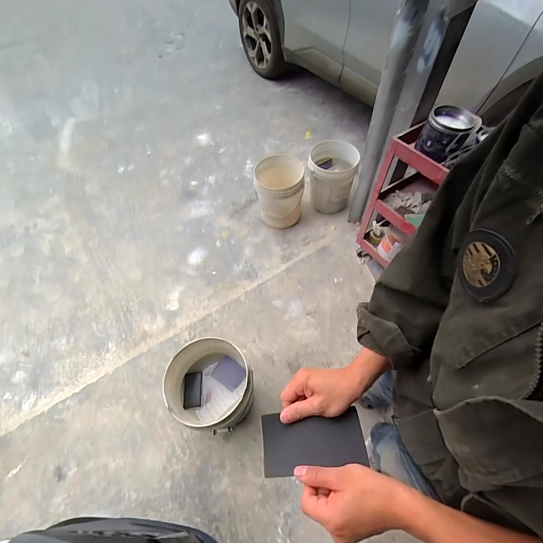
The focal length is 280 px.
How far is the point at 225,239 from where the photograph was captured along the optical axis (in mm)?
1716

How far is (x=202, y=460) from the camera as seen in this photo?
3.776 feet

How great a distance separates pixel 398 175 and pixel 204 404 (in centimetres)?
130.3

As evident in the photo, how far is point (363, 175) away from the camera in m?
1.53

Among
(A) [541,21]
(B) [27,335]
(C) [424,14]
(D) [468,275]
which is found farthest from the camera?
(B) [27,335]

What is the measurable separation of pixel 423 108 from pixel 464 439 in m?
1.16

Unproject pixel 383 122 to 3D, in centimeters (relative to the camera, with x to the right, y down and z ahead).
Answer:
(50.3, -66.8, 123.7)

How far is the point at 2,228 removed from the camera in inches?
68.81

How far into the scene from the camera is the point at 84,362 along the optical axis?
1400mm

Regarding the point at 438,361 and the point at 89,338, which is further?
the point at 89,338

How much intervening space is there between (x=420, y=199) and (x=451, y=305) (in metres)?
1.15

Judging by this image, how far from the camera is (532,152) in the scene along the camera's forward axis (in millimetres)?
214

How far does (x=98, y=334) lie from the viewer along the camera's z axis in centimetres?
146.8

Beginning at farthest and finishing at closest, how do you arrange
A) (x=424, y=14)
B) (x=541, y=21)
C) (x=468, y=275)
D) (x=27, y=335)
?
(x=27, y=335) > (x=541, y=21) > (x=424, y=14) > (x=468, y=275)

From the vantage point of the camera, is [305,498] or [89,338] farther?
[89,338]

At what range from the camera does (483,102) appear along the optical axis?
4.170 ft

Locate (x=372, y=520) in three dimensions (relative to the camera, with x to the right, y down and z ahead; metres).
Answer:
(0.109, 0.269, 0.308)

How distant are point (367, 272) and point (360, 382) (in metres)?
1.29

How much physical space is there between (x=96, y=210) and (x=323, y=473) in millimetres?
2150

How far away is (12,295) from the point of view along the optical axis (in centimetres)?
156.1

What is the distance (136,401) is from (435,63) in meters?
1.75

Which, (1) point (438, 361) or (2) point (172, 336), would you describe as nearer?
(1) point (438, 361)

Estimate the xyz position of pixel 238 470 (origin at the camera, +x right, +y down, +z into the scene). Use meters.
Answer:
(-0.130, 0.798, 1.147)
